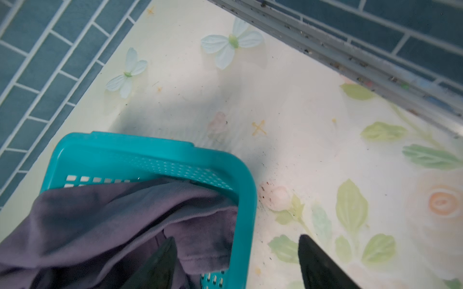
Is the gripper going to be short of the basket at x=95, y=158 even after moving 90 mm in the direction it points? yes
